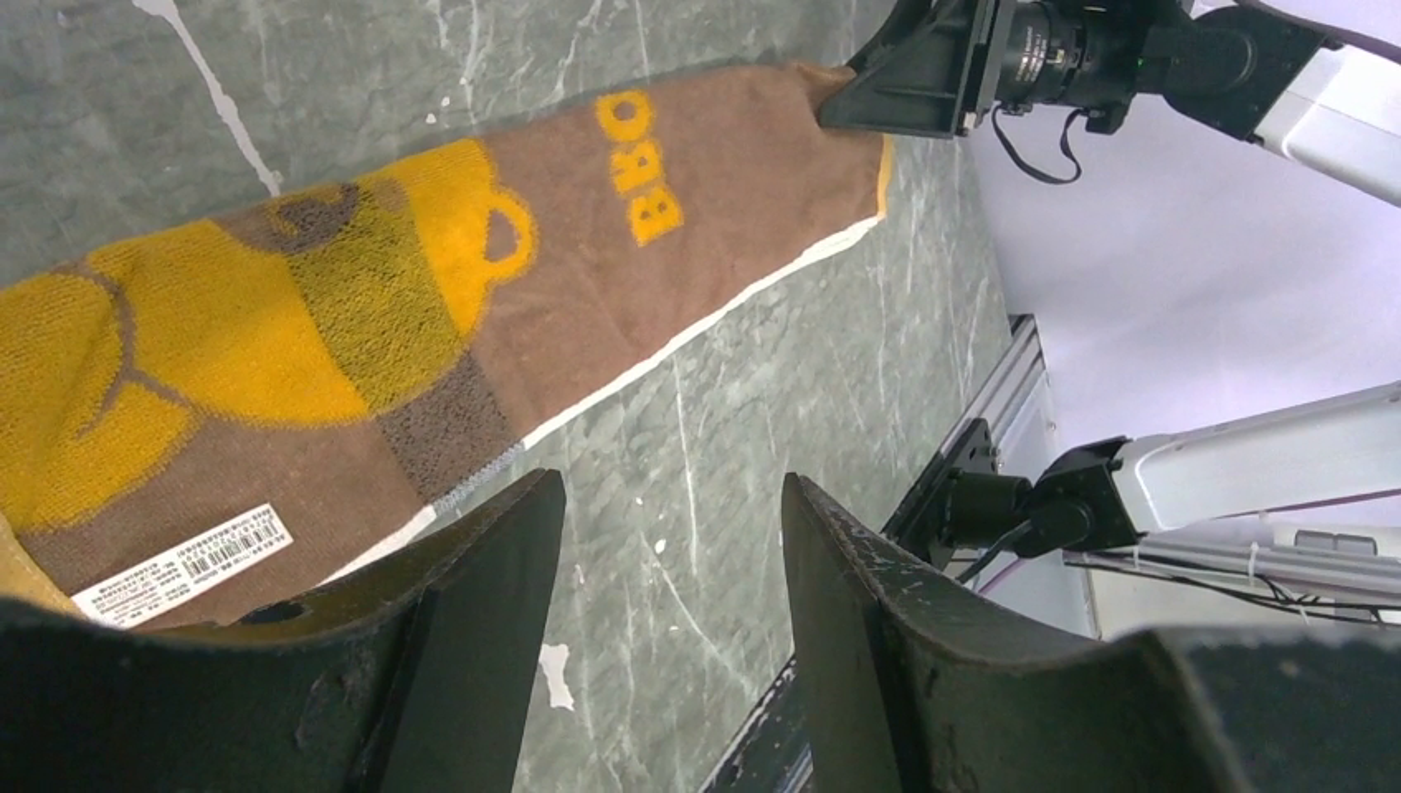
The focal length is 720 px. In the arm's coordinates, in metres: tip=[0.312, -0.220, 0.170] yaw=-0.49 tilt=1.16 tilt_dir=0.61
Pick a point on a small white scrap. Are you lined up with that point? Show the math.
Small white scrap: at (557, 656)
Going straight down, the gripper lands at: (373, 467)
Error right in the picture ~ 0.092 m
Error up in the picture ~ -0.088 m
Picture right, in the arm's axes = (cos(yaw), sin(yaw)) = (cos(-0.49), sin(-0.49)) = (0.882, -0.471)
Picture up, in the arm's axes = (-sin(yaw), cos(yaw)) = (0.471, 0.882)
Move = error right * picture right + error up * picture up = 0.092 * (0.882, -0.471) + (-0.088) * (0.471, 0.882) = (0.040, -0.121) m
Target = tip + move = (0.312, -0.220) + (0.040, -0.121) = (0.352, -0.341) m
Distance to move = sqrt(0.040**2 + (-0.121)**2) = 0.127 m
Lined up (within 0.02 m)? 0.127 >= 0.02, so no
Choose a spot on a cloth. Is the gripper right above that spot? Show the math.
Cloth: at (308, 354)
Going straight down, the gripper lands at: (373, 467)
Error right in the picture ~ -0.025 m
Error up in the picture ~ 0.039 m
Picture right, in the arm's axes = (cos(yaw), sin(yaw)) = (cos(-0.49), sin(-0.49)) = (0.882, -0.471)
Picture up, in the arm's axes = (-sin(yaw), cos(yaw)) = (0.471, 0.882)
Move = error right * picture right + error up * picture up = -0.025 * (0.882, -0.471) + 0.039 * (0.471, 0.882) = (-0.004, 0.046) m
Target = tip + move = (0.312, -0.220) + (-0.004, 0.046) = (0.308, -0.174) m
Distance to move = sqrt((-0.004)**2 + 0.046**2) = 0.046 m
Lined up (within 0.02 m)? 0.046 >= 0.02, so no
